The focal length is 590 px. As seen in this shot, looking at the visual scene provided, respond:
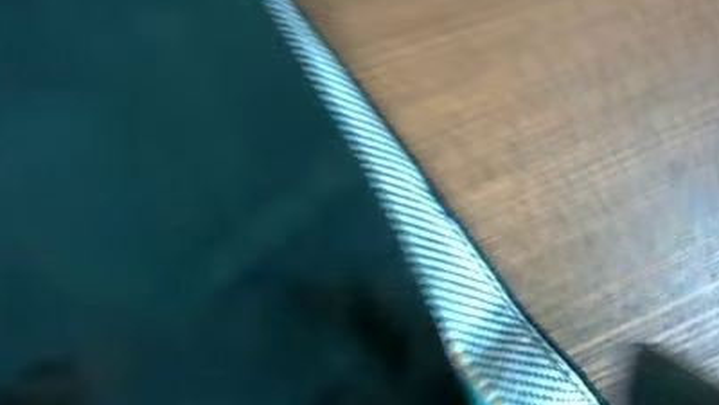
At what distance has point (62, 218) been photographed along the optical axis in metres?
0.141

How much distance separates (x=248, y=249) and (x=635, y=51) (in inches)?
4.57

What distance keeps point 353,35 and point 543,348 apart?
0.093m

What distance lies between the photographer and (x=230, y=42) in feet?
0.485

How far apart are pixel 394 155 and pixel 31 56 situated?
0.316ft

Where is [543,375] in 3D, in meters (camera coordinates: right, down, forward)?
(0.040, 0.037, 0.127)

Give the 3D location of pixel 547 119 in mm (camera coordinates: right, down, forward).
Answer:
(50, -22, 152)

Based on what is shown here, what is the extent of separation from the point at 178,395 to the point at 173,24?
90 mm

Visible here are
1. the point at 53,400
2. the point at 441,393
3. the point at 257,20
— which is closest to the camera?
the point at 53,400

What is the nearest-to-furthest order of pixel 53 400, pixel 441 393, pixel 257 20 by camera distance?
pixel 53 400 < pixel 441 393 < pixel 257 20

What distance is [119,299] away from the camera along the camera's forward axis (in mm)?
137

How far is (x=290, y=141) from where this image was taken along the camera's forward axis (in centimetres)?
14.2

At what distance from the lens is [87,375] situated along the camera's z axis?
3.40 inches

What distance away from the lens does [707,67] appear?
154 mm

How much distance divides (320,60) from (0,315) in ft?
0.313

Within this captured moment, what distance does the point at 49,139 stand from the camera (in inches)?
5.71

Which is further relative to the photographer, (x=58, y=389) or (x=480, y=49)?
(x=480, y=49)

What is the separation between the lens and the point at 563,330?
14.1 centimetres

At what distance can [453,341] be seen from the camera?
0.130 m

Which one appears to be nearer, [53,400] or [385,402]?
[53,400]

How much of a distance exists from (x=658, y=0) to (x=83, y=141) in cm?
16.0

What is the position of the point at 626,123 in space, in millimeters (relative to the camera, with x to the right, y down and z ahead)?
(71, -21, 151)

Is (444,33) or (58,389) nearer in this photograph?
(58,389)
